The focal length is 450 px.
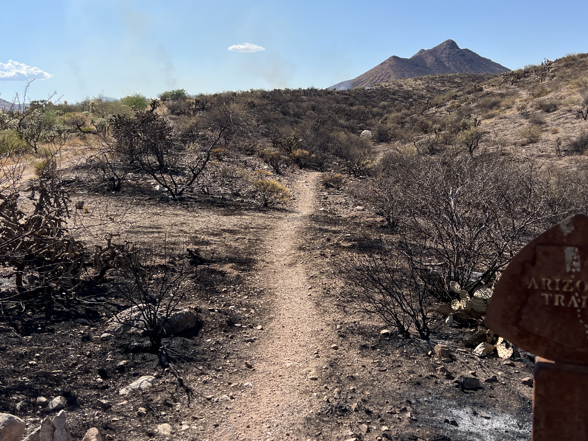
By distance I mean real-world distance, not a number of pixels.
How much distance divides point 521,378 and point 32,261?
6.06m

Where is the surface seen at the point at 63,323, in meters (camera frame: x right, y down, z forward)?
(-2.59, 1.17, 5.20)

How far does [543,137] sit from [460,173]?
13.1m

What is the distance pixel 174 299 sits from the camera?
6206 millimetres

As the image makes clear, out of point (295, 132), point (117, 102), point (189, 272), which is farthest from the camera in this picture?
point (117, 102)

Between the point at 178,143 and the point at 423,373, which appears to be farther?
the point at 178,143

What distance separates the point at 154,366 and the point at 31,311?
1.88 meters

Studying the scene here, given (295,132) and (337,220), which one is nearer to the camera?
(337,220)

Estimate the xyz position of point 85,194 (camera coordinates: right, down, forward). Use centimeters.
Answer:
(-567, -72, 1260)

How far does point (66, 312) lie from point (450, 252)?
16.7 ft

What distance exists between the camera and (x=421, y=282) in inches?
275

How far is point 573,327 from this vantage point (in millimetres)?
1307

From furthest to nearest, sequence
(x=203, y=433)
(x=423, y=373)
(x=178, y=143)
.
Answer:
1. (x=178, y=143)
2. (x=423, y=373)
3. (x=203, y=433)

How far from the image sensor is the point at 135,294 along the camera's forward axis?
20.1 ft

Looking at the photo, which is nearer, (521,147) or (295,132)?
(521,147)

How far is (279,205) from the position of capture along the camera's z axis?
1375cm

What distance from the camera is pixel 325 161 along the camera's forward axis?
21.5 m

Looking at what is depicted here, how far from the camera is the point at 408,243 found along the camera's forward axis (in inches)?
367

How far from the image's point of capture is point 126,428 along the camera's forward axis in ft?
11.7

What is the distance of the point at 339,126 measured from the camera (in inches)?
1169

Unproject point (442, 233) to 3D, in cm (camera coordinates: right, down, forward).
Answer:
(236, 21, 696)

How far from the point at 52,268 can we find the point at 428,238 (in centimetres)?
561

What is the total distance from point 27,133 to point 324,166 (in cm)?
1165
